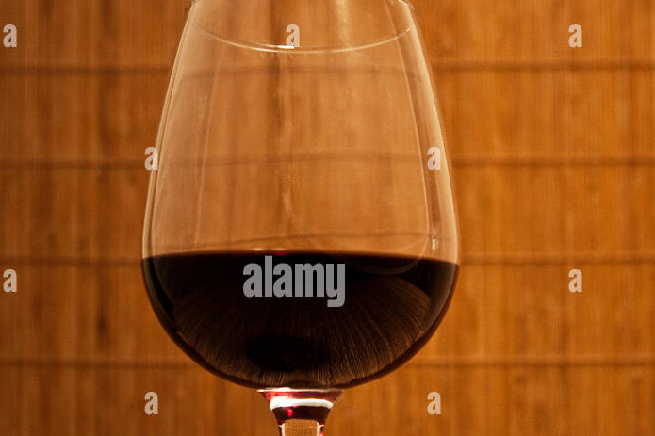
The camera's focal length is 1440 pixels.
dist point (341, 171) to the wine glass at (300, 309)?

Roughly 0.034 m

What's the camera depth reading for the wine glass at (300, 309)?

Roughly 0.343 m

please estimate depth for the red wine at (297, 313)

Roughly 0.344 m

i need the depth for point (341, 171)

Roughly 0.343 m

Looking at this photo, what's the depth of point (314, 312)?

Roughly 0.345 m

Estimate depth: point (215, 131).

Roughly 0.352 m

How far away does point (209, 176) sit from the point where this was shot?

Roughly 0.350 m

